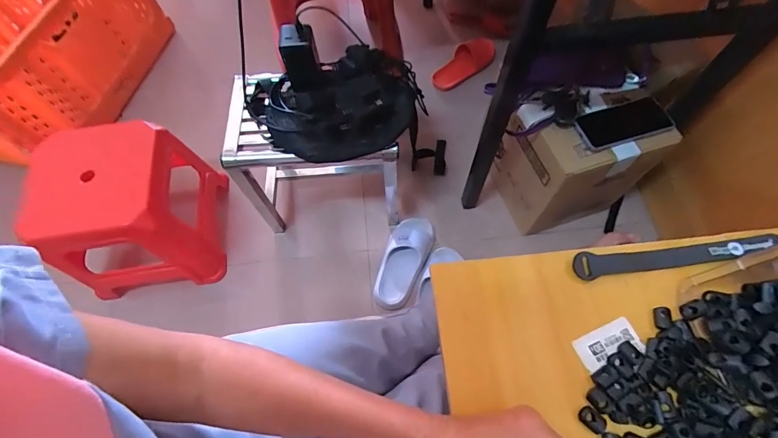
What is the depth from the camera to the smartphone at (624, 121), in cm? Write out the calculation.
Opposite edges: (580, 135), (665, 111)
Real size across the view ~ 15.9 cm
Apparent size = sqrt((665 - 580)**2 + (135 - 111)**2) = 88 px
Focal length ~ 390 px
Distance = focal length * real size / apparent size = 390 * 15.9 / 88 = 70.5 cm
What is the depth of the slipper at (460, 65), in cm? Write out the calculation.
Opposite edges: (431, 82), (493, 43)
Real size across the view ~ 21.6 cm
Apparent size = sqrt((493 - 431)**2 + (82 - 43)**2) = 73 px
Distance = focal length * real size / apparent size = 390 * 21.6 / 73 = 115.4 cm
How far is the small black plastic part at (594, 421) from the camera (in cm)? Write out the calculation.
Opposite edges: (580, 409), (605, 432)
Real size across the view ~ 2.8 cm
Apparent size = sqrt((605 - 580)**2 + (432 - 409)**2) = 34 px
Distance = focal length * real size / apparent size = 390 * 2.8 / 34 = 32.1 cm
